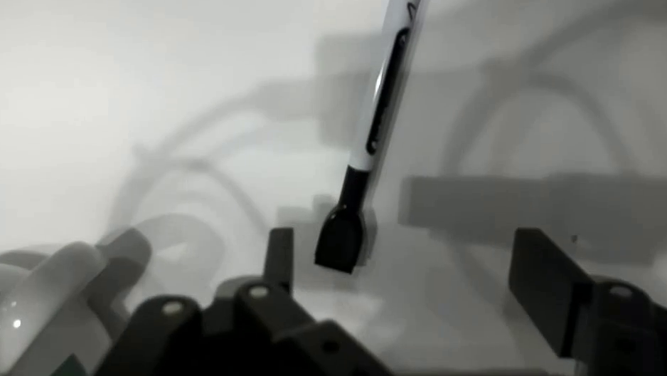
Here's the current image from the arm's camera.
Range to the marker at [380, 117] (cm)? Round it.
21 cm
What depth does the camera see the point at [16, 139] at (cm)? Round it.
23 cm
which one is more distant the point at [109, 288] or the point at [562, 312]
The point at [109, 288]
